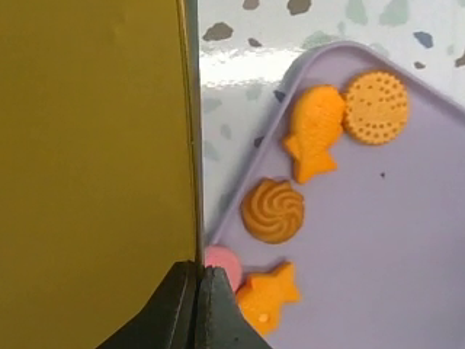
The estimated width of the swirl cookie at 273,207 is 1.5 inches.
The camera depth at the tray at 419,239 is 15.5 inches.
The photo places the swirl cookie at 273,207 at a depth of 13.9 inches.
